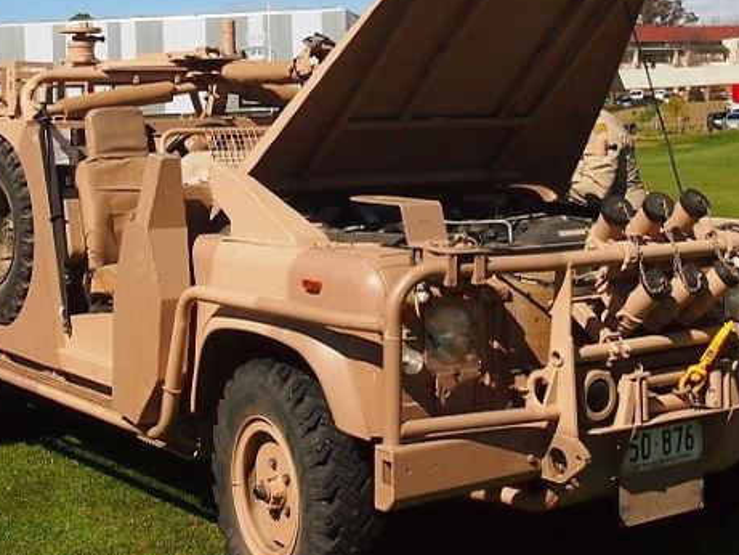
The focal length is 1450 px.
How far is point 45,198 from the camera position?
668cm

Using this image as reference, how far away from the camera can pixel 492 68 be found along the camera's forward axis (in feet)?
20.8

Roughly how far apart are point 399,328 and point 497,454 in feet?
2.05

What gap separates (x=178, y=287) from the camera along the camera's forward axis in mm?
5738

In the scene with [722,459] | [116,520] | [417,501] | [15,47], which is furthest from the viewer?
[15,47]

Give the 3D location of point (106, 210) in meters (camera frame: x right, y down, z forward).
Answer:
(-1.22, -0.31, 6.69)

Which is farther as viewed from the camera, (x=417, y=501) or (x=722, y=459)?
(x=722, y=459)

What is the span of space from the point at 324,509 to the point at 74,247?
7.55ft

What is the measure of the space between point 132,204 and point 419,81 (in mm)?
1572

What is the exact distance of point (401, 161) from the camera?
21.5 ft

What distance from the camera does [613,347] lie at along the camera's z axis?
503cm

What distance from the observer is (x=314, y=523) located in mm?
5051

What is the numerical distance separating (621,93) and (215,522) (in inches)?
119

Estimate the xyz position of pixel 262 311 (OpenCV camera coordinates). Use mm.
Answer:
(-384, 123, 5166)

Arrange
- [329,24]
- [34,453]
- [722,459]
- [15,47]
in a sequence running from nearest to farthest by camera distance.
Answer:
[722,459], [34,453], [329,24], [15,47]

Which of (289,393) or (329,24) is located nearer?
(289,393)

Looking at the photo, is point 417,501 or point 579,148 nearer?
point 417,501

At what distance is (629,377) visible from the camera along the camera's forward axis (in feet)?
16.6

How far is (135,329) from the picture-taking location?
5886 mm

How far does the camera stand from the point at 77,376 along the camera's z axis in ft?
21.7

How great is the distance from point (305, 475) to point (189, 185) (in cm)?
165

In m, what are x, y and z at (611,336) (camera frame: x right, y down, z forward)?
(0.85, 0.20, 5.10)

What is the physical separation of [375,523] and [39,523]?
2228 mm
